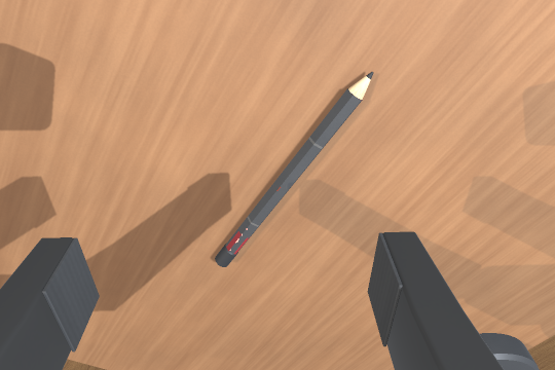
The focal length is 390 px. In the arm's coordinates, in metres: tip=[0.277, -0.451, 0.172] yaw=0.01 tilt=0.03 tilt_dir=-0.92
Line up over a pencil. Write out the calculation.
Pencil: pixel (295, 169)
Spot straight below the gripper: (240, 113)
Offset right in the picture ≈ 0.027 m
Offset up in the picture ≈ -0.027 m
Picture right, in the arm's axes = (cos(yaw), sin(yaw)) = (cos(0.01), sin(0.01)) = (1.000, 0.010)
Picture up, in the arm's axes = (-sin(yaw), cos(yaw)) = (-0.010, 1.000)
Move = offset right · picture right + offset up · picture up = 0.027 · (1.000, 0.010) + (-0.027) · (-0.010, 1.000) = (0.027, -0.027) m
Target = tip + move = (0.277, -0.451) + (0.027, -0.027) = (0.304, -0.478) m
Length of the move = √(0.027² + (-0.027)²) = 0.038 m
Lined up before the move (within 0.02 m)? 0.038 ≥ 0.02, so no
